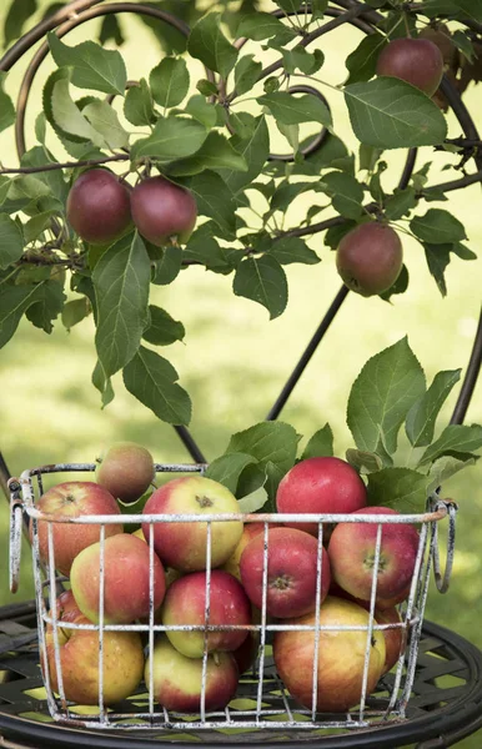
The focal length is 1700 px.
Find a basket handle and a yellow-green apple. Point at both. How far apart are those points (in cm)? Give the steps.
Basket handle: at (15, 533), depth ≈ 121.4 cm
Yellow-green apple: at (330, 657), depth ≈ 120.5 cm
Difference across the image ≈ 24.0 cm
Depth difference = 121.4 − 120.5 = 0.9 cm
Straight-line distance = √(difference across the image² + depth difference²) = √(24.0² + 0.9²) = 24.0 cm
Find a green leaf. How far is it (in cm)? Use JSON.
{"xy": [121, 301], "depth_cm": 124.0}
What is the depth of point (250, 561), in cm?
120.5
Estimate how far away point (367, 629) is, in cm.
120.5
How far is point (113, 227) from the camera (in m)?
1.211
